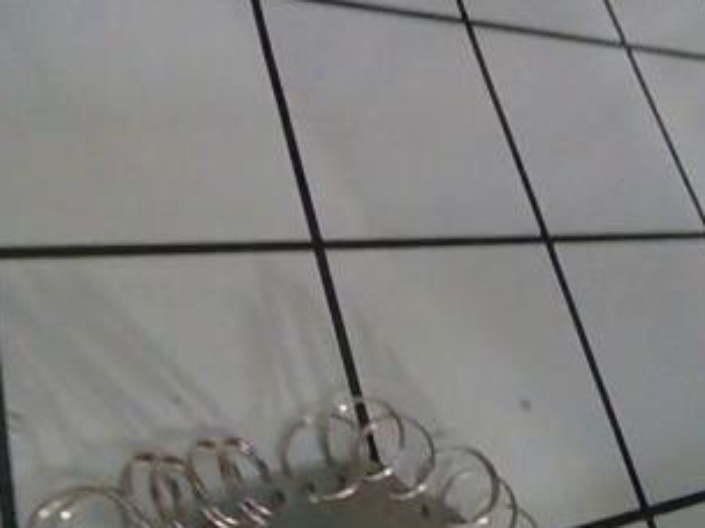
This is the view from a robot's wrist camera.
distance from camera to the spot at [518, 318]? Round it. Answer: Looks like 32cm.
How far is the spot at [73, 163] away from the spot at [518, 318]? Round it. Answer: About 16cm apart.
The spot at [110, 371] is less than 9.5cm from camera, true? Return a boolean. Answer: False
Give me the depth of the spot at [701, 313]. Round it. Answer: Depth: 37cm.
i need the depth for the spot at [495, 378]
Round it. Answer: About 30cm from the camera.
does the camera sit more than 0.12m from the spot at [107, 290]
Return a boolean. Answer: True
